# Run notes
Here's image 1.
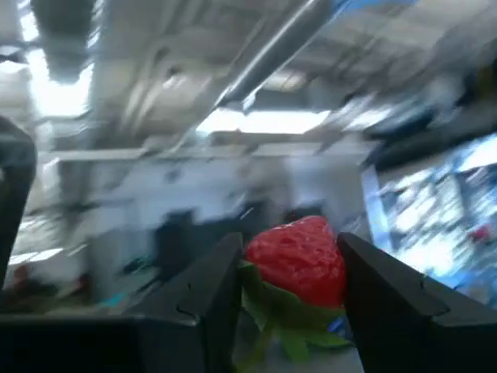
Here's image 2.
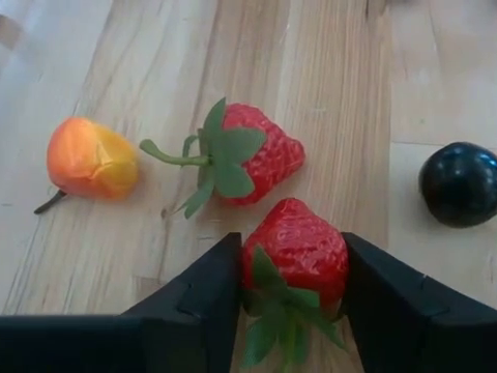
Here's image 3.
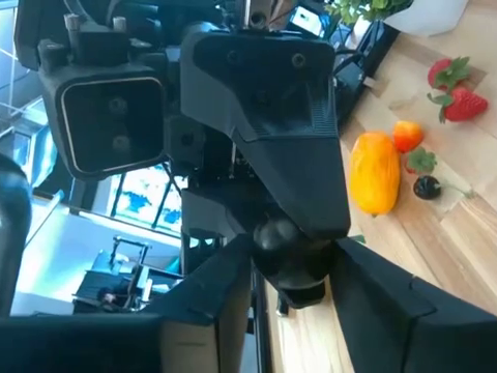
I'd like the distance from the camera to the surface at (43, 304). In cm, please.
352 cm
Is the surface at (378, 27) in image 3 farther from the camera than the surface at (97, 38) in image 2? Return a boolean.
true
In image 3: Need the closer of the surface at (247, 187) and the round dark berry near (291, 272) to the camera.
the round dark berry near (291, 272)
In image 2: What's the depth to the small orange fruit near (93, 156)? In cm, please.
11 cm
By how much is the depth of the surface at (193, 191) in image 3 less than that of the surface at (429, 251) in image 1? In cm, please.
407 cm
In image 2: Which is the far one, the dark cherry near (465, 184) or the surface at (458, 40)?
the surface at (458, 40)
